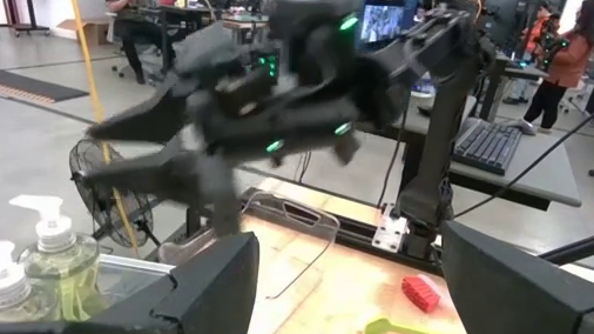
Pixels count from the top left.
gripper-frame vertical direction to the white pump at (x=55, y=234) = down
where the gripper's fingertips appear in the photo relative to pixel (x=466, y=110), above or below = below
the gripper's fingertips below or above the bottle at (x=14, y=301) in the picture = above
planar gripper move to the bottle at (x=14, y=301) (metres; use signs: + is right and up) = (-0.226, -0.128)
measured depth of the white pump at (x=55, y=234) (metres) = 0.323
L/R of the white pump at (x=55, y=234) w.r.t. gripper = left
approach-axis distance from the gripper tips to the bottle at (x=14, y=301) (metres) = 0.127
